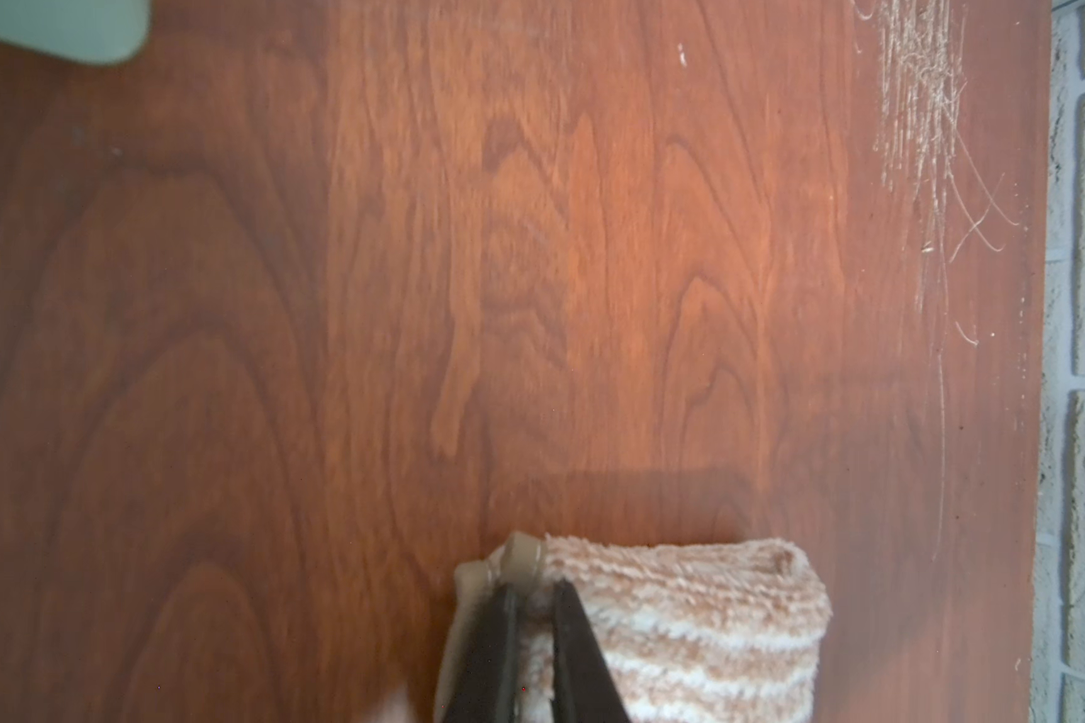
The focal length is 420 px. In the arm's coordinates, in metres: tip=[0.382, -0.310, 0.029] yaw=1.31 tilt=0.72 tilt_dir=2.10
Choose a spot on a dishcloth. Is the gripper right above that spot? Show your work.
Dishcloth: at (683, 621)
Going straight down, the gripper lands at: (540, 590)
Error right in the image ≈ 0.031 m
Error up in the image ≈ -0.009 m
Image right, in the arm's axes = (cos(yaw), sin(yaw)) = (cos(1.31), sin(1.31)) = (0.258, 0.966)
Image up, in the arm's axes = (-sin(yaw), cos(yaw)) = (-0.966, 0.258)
Move = error right × image right + error up × image up = 0.031 × (0.258, 0.966) + (-0.009) × (-0.966, 0.258) = (0.017, 0.028) m
New position = tip + move = (0.382, -0.310) + (0.017, 0.028) = (0.399, -0.282) m
Distance to move = √(0.017² + 0.028²) = 0.033 m
Lined up (within 0.02 m)? 0.033 ≥ 0.02, so no
